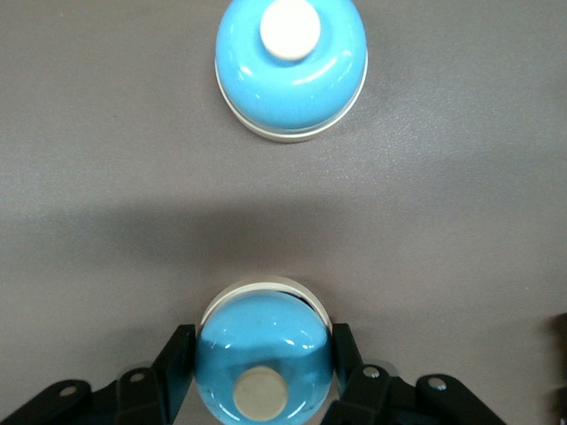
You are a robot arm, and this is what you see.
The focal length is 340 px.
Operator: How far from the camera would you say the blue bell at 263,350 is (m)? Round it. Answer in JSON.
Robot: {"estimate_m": 0.13}
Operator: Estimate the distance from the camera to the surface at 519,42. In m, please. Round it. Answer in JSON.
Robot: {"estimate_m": 0.15}
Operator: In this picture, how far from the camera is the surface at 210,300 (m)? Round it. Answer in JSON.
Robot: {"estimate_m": 0.16}
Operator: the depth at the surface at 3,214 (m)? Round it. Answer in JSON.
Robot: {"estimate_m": 0.16}
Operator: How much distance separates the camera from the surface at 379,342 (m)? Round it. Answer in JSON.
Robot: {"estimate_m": 0.16}
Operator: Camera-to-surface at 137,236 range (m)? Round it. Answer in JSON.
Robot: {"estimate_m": 0.16}
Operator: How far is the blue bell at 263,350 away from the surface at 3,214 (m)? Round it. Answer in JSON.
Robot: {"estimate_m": 0.14}
